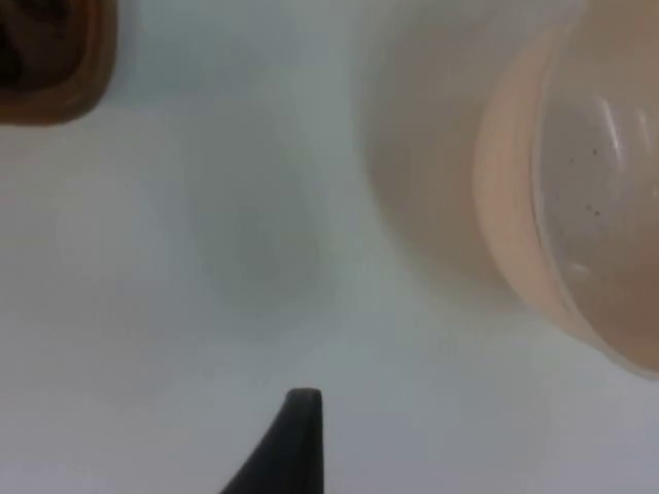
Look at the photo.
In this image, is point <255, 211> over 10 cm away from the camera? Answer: yes
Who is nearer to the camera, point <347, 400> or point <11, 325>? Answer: Of point <347, 400> and point <11, 325>, nearest the camera position is point <11, 325>.
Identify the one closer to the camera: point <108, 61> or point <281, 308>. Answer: Depth-wise, of point <108, 61> and point <281, 308>, the nearer is point <108, 61>.
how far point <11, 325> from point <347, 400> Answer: The 3D distance between point <11, 325> and point <347, 400> comes to 11.7 cm.
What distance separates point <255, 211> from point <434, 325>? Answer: Between point <255, 211> and point <434, 325>, the distance is 8.7 cm.
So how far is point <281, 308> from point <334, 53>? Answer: The distance separating point <281, 308> and point <334, 53> is roughly 9.4 cm.
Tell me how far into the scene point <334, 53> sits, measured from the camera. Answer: Looking through the camera, point <334, 53> is about 22.9 cm away.
